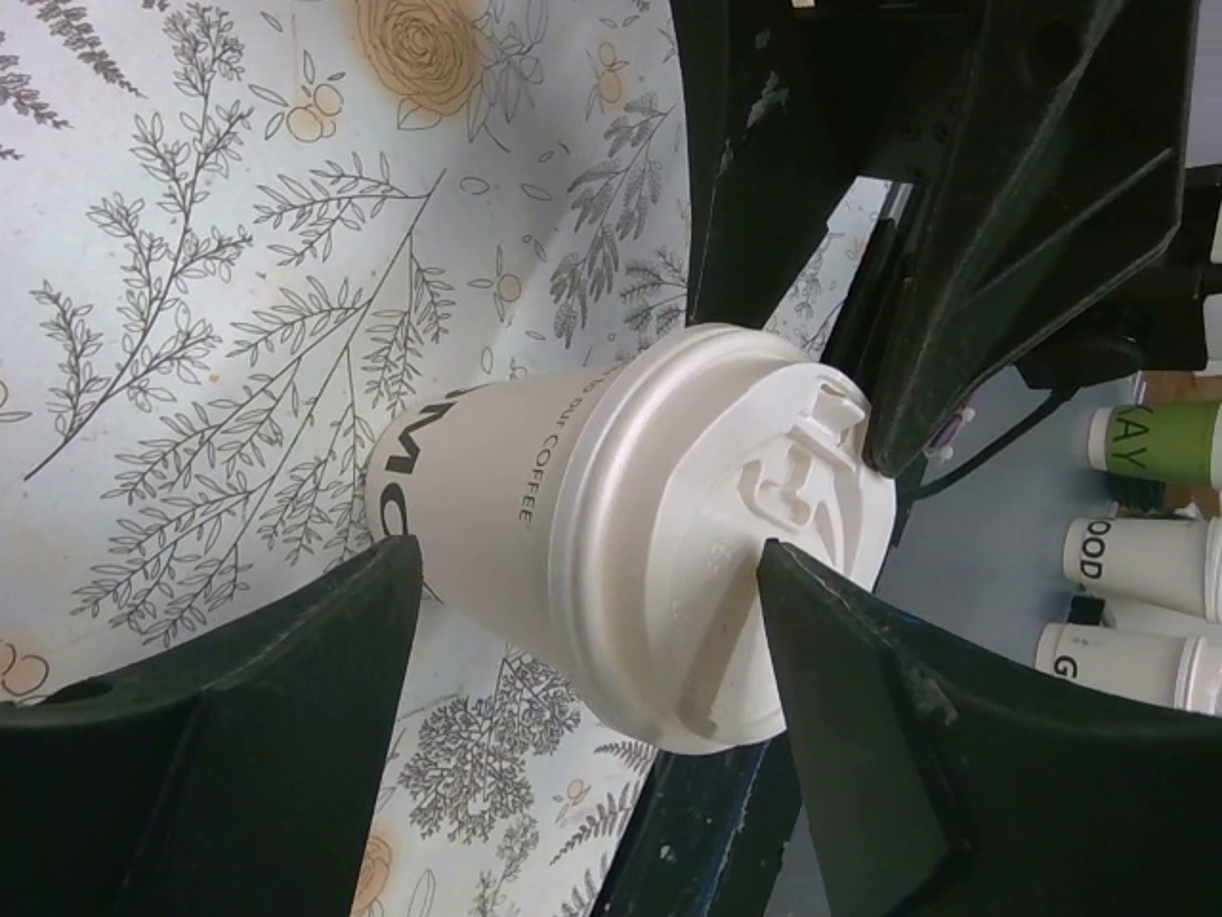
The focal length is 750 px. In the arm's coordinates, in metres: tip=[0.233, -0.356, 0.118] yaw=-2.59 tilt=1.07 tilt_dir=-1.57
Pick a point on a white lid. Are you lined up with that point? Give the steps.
White lid: at (718, 449)
Spot straight below the gripper: (589, 556)
Gap right in the picture ≈ 0.006 m
Gap up in the picture ≈ 0.021 m
Picture right, in the arm's axes = (cos(yaw), sin(yaw)) = (cos(-2.59), sin(-2.59)) = (-0.852, -0.524)
Picture up, in the arm's axes = (-sin(yaw), cos(yaw)) = (0.524, -0.852)
Move = gap right × picture right + gap up × picture up = 0.006 × (-0.852, -0.524) + 0.021 × (0.524, -0.852) = (0.006, -0.021) m
Goal = tip + move = (0.233, -0.356) + (0.006, -0.021) = (0.239, -0.377) m
Distance to move = √(0.006² + (-0.021)²) = 0.022 m
Lined up (within 0.02 m)? 0.022 ≥ 0.02, so no
